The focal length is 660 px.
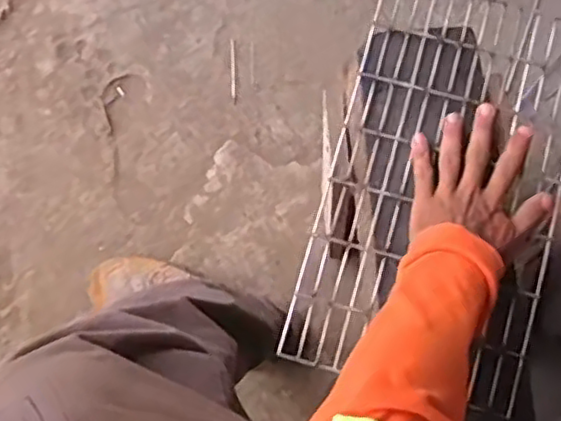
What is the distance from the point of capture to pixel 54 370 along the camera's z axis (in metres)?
0.45

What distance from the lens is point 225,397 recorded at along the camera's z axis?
20.99 inches

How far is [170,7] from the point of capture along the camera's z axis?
1.01m

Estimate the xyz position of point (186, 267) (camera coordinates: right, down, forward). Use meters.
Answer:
(-0.122, 0.076, 0.923)

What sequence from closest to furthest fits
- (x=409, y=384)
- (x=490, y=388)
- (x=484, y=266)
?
(x=409, y=384) → (x=484, y=266) → (x=490, y=388)

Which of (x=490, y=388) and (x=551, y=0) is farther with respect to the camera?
(x=551, y=0)

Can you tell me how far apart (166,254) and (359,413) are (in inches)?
25.64

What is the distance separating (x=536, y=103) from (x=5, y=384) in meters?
0.50

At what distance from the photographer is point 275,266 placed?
932 mm

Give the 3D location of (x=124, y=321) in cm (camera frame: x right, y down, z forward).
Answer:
(-11.9, 8.6, 54.5)

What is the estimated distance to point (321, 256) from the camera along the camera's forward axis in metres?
0.63

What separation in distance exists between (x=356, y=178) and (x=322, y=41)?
1.367 ft

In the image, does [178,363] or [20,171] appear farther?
[20,171]

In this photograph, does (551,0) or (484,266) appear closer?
(484,266)

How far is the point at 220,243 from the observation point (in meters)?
0.93

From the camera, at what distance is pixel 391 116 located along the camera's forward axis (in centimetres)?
63.1

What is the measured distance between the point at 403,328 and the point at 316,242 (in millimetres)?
256

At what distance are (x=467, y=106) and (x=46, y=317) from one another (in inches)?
25.38

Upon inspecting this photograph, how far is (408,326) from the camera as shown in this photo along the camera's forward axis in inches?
14.99

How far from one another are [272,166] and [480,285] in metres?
0.50

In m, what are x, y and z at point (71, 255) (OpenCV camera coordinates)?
(-0.283, 0.061, 0.967)

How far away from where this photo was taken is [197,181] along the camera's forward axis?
0.96 meters

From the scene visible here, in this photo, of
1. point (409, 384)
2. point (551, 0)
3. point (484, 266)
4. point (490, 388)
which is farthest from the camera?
point (551, 0)
